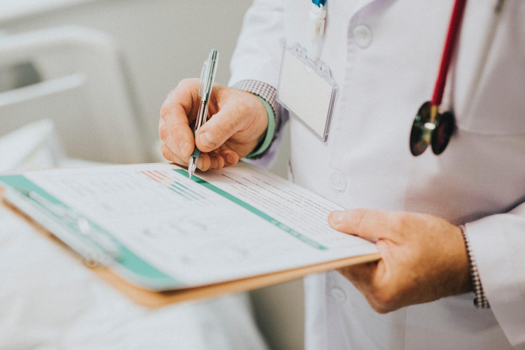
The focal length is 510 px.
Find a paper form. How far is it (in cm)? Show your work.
Location: (204, 218)
Edges: (26, 175), (375, 249)
Apparent span = sqrt((375 - 26)^2 + (249 - 175)^2) = 357 px
True span: about 28.9 cm
Depth = focal length * true span / apparent span = 510 * 28.9 / 357 = 41.3 cm
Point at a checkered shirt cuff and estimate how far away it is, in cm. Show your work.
Location: (475, 276)
Edges: (462, 225), (482, 307)
Apparent span = sqrt((482 - 462)^2 + (307 - 225)^2) = 84 px
True span: about 7.1 cm
Depth = focal length * true span / apparent span = 510 * 7.1 / 84 = 43.1 cm
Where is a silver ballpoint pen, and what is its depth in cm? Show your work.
Location: (203, 102)
Edges: (190, 178), (213, 50)
Apparent span = sqrt((213 - 190)^2 + (178 - 50)^2) = 130 px
True span: about 12.9 cm
Depth = focal length * true span / apparent span = 510 * 12.9 / 130 = 50.6 cm
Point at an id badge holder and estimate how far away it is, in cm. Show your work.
Location: (307, 90)
Edges: (291, 45), (326, 140)
Apparent span = sqrt((326 - 291)^2 + (140 - 45)^2) = 101 px
True span: about 10.2 cm
Depth = focal length * true span / apparent span = 510 * 10.2 / 101 = 51.5 cm
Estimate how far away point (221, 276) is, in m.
0.34
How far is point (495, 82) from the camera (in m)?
0.40
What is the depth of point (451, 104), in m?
0.42
